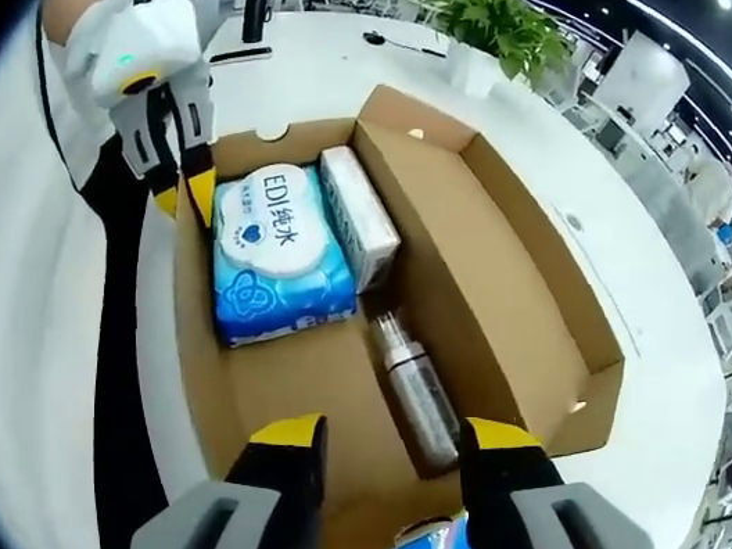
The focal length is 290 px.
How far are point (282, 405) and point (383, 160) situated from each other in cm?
19.8

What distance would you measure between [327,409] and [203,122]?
9.11 inches

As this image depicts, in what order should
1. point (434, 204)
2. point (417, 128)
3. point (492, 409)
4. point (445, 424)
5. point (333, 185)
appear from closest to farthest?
point (492, 409)
point (445, 424)
point (434, 204)
point (333, 185)
point (417, 128)

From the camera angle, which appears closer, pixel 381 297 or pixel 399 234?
pixel 399 234

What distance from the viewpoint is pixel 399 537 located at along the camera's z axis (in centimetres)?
9.5

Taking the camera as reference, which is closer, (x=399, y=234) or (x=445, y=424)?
(x=445, y=424)

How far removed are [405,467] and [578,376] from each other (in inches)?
6.52

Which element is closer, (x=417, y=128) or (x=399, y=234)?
(x=399, y=234)

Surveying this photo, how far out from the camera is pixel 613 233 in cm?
43.1

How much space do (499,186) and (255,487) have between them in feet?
1.079

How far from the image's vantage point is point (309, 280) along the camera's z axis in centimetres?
19.2

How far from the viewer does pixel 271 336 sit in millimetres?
203

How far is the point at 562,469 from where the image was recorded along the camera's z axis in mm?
191

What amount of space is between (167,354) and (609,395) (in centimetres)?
34.5

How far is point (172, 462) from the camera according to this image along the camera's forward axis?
5.98 inches

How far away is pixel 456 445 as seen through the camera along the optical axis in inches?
6.68

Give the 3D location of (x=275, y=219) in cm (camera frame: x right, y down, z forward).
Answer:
(-6.6, -4.0, 20.3)

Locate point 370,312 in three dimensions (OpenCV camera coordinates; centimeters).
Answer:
(0.4, 3.2, 24.5)

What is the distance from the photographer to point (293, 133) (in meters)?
0.228

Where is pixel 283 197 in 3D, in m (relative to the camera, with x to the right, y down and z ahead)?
(-0.064, -0.060, 0.216)

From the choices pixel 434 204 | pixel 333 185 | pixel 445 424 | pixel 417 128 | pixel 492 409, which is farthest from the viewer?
pixel 417 128

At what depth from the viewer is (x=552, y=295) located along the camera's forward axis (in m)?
0.247

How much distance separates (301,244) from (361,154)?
0.105 meters
